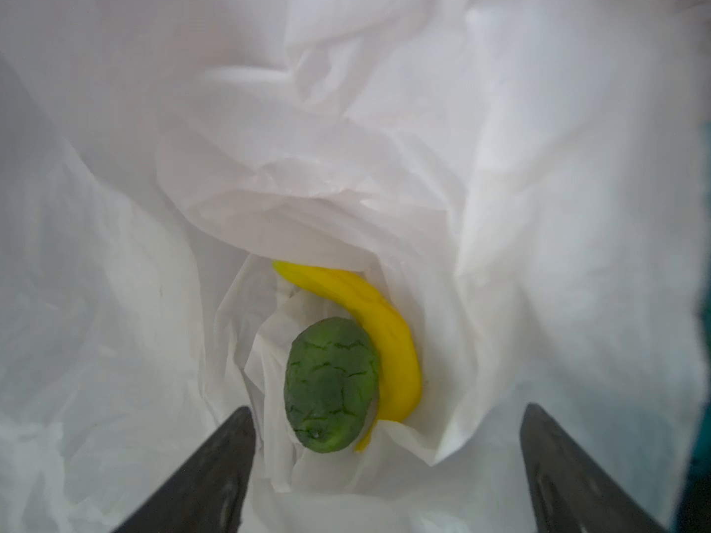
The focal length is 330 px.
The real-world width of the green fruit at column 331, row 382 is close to 56 mm.
